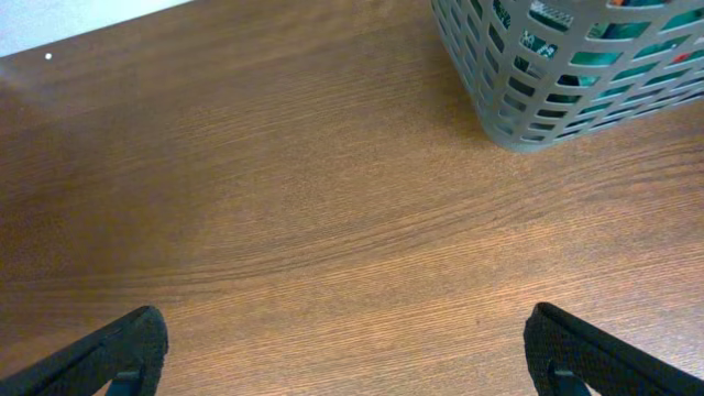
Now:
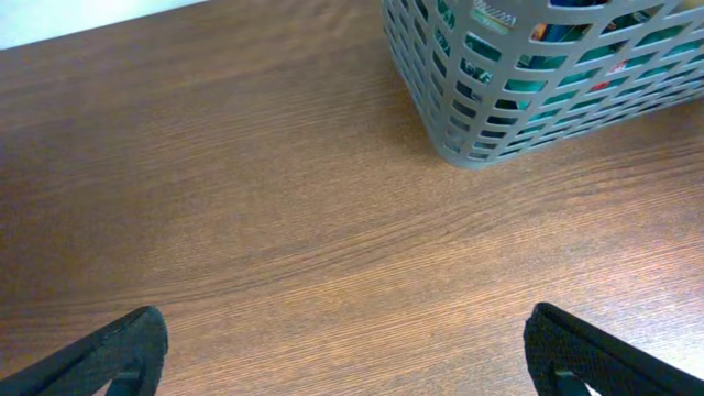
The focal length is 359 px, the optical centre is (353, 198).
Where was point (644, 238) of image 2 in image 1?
out of view
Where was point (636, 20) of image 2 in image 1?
out of view
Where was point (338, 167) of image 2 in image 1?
[382, 150]
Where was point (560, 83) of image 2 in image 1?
[637, 54]
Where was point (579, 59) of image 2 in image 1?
[664, 26]
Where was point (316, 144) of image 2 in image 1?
[359, 126]
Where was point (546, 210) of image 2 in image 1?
[605, 197]
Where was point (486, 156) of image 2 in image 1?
[542, 138]
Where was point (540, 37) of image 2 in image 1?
[621, 3]
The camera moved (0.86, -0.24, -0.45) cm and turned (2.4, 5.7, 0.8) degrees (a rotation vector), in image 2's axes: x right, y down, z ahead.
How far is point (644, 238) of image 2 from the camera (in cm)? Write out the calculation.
Same point in image 1: out of view, so can't triangulate
Depth ≈ 34.1 cm
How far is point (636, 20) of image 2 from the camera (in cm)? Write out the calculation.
Same point in image 1: out of view, so can't triangulate
Depth ≈ 17.5 cm
